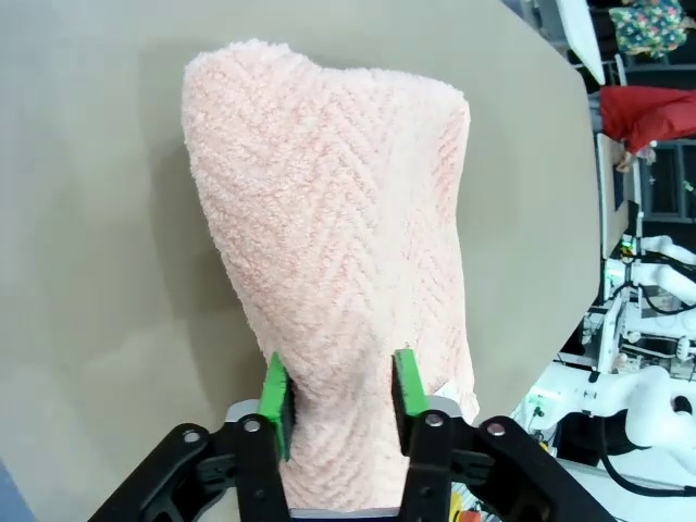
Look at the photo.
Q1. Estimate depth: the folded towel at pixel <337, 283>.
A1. approximately 142 mm

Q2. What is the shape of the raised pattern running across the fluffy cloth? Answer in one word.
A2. Zigzag

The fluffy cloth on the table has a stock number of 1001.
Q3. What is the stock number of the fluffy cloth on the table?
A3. The fluffy cloth's stock number is 1001.

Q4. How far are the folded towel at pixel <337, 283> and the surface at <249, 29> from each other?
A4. approximately 168 mm

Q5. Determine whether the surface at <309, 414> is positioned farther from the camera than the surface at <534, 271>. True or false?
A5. false

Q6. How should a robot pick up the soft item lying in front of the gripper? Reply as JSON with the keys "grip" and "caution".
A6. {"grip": "pinch the layers together at an edge", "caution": "lift slowly so it does not unfold"}

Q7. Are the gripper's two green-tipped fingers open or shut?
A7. Open, spread apart

